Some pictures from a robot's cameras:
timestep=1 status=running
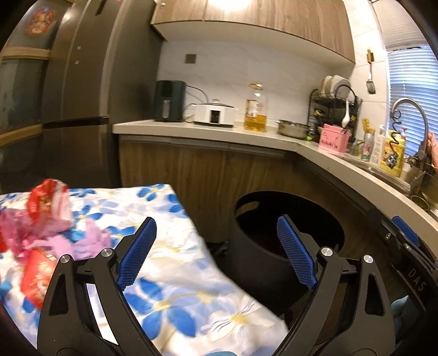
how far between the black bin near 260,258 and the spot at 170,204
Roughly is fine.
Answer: ~11 inches
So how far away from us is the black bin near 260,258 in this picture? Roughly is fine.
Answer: ~8 inches
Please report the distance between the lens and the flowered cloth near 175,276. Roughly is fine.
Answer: ~8 inches
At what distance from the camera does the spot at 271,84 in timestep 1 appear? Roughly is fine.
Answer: ~45 inches
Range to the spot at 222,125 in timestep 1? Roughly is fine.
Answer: ~40 inches
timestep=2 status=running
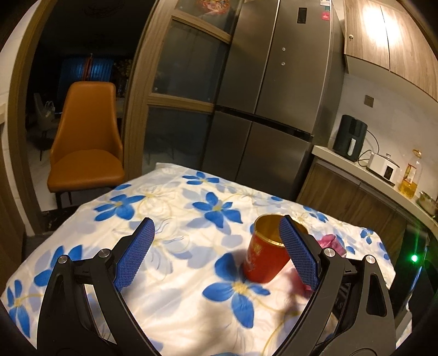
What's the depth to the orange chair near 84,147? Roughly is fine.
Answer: ~32 inches
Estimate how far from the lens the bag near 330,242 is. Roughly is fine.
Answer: ~7 inches
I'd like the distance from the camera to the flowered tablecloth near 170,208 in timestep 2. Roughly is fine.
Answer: ~11 inches
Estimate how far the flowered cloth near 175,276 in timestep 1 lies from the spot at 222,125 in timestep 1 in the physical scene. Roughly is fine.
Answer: ~36 inches
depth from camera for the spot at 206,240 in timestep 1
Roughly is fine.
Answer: ~40 inches
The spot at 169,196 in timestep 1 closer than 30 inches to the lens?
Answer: Yes
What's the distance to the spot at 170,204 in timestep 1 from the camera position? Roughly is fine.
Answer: ~16 inches
